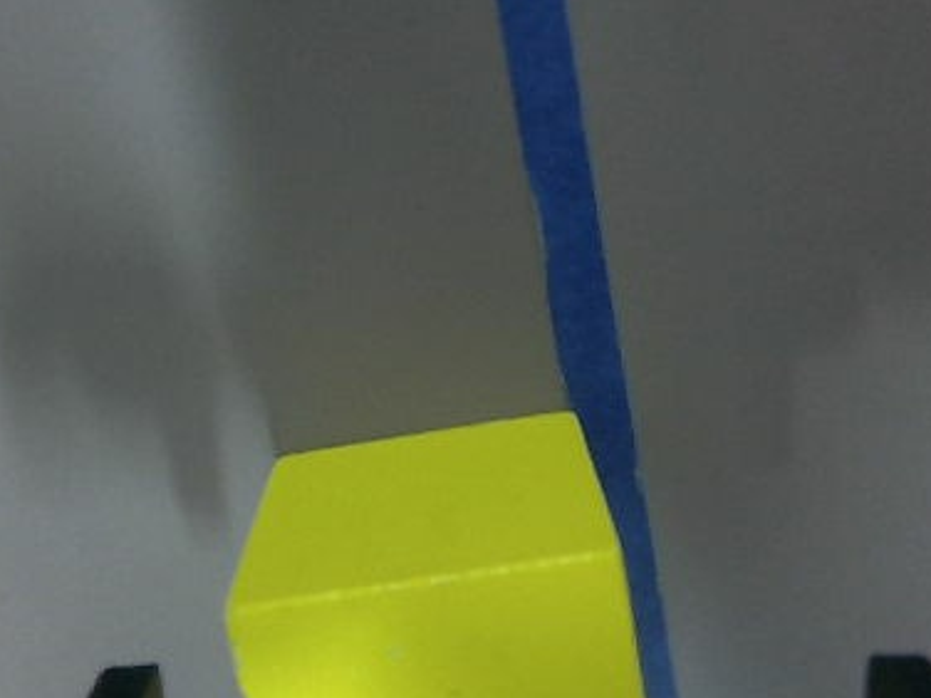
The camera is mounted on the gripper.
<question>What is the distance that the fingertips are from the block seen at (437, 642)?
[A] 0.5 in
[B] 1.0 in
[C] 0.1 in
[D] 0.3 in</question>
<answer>[B] 1.0 in</answer>
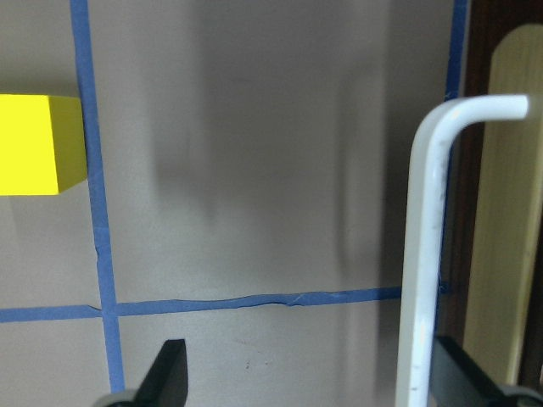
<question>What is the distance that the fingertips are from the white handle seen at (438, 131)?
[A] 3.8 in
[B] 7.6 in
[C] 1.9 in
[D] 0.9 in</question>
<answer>[A] 3.8 in</answer>
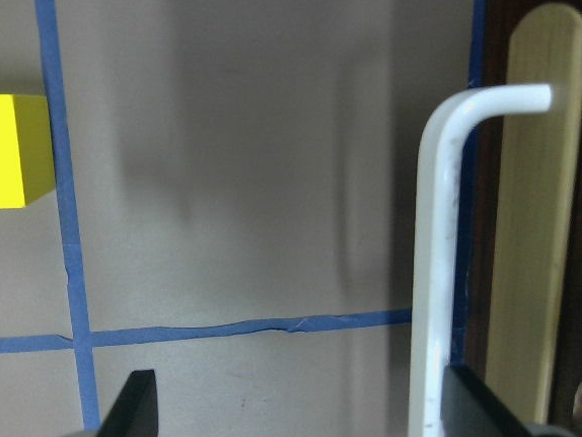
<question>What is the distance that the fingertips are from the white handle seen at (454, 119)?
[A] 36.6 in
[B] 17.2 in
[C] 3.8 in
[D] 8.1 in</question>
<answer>[C] 3.8 in</answer>
